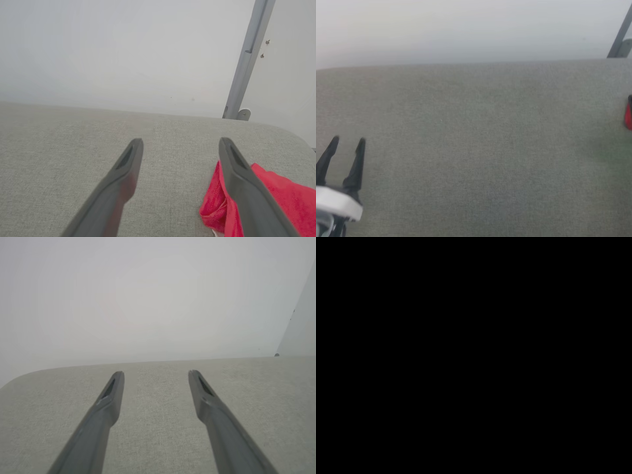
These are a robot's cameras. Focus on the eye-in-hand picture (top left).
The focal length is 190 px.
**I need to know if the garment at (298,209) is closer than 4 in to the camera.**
No.

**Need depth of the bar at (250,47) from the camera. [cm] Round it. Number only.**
52

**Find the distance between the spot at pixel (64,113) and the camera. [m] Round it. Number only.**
0.40

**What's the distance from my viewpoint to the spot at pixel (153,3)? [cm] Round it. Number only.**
43

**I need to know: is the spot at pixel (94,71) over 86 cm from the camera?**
No.

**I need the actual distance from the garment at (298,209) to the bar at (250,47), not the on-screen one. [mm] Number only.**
464

